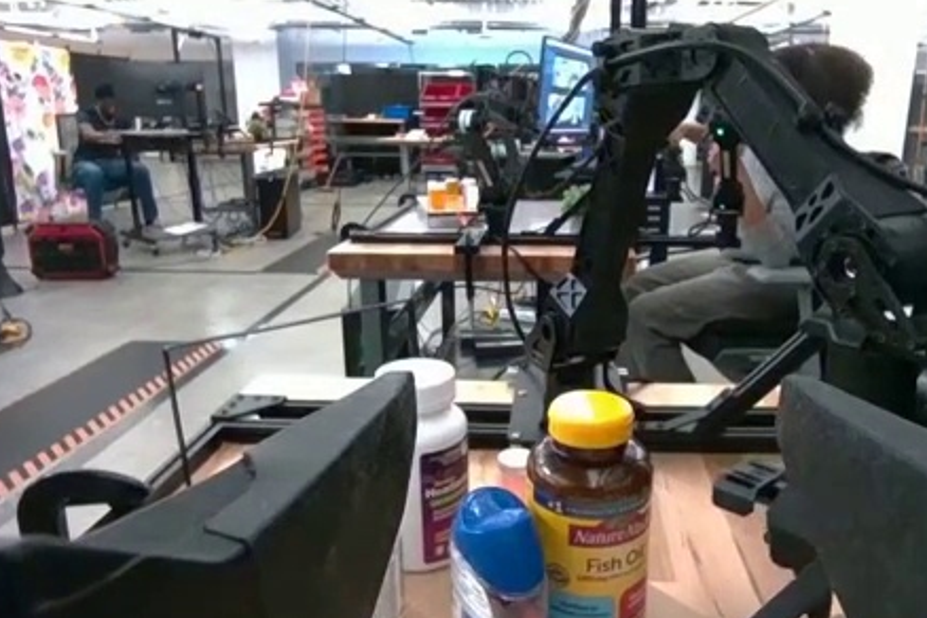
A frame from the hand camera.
the white cap seen at (432, 371) side relative to gripper (left/right): left
end effector approach distance the white cap seen at (432, 371) (centimetres): 31
